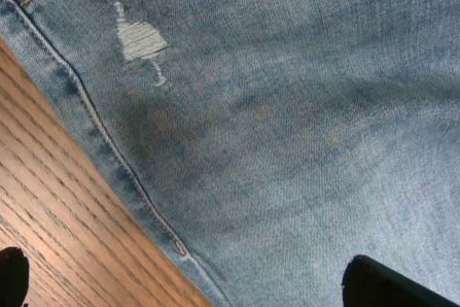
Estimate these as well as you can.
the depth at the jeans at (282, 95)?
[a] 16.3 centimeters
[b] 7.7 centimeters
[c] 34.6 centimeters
a

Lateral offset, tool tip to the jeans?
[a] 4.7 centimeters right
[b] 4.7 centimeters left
a

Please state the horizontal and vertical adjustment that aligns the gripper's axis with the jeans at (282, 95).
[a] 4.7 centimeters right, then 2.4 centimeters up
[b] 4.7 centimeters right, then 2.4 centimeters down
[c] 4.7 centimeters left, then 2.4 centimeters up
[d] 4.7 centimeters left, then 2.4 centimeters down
a

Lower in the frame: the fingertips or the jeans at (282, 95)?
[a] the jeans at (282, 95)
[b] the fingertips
b

